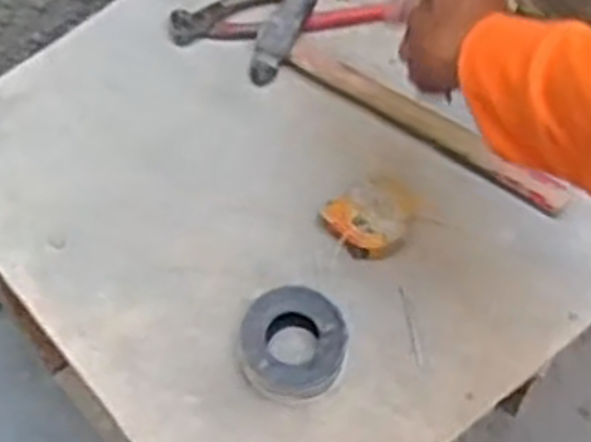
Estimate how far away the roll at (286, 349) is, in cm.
85.5
